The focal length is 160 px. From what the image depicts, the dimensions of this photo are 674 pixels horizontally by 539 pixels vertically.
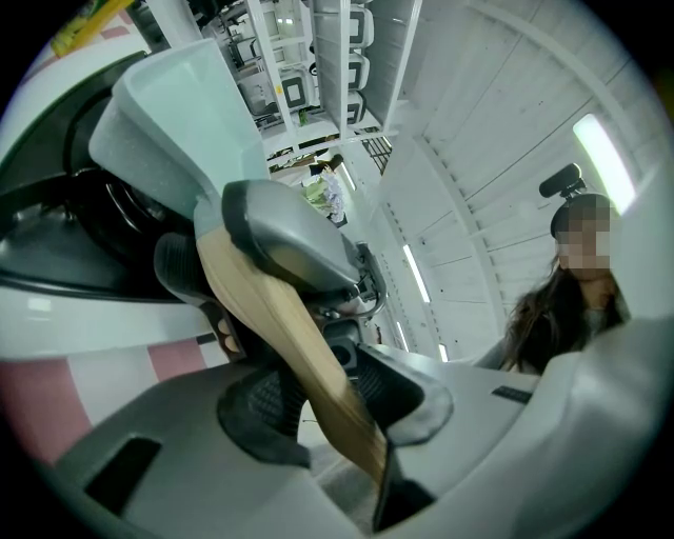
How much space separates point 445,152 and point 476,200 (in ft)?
2.476

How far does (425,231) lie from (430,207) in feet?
1.565

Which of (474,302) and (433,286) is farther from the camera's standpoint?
(433,286)

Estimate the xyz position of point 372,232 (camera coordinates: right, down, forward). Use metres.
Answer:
(1.006, -1.090, 4.379)

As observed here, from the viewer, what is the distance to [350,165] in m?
4.101

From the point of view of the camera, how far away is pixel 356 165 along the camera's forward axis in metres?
4.011

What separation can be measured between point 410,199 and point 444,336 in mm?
3040

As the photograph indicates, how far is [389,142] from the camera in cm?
367.9

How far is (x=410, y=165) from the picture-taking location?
89.80 inches

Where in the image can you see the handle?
(306,358)

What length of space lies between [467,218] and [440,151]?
0.987 metres

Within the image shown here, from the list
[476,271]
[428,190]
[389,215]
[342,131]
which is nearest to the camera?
[342,131]

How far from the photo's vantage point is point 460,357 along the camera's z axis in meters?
2.590

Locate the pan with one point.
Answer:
(179, 116)

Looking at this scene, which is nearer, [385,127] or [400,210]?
[385,127]

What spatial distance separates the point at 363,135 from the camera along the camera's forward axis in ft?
3.863

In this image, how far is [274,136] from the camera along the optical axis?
3.906ft

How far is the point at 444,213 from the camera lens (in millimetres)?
2028

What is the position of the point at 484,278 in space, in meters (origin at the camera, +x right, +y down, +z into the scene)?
(1.820, 0.097, 1.542)
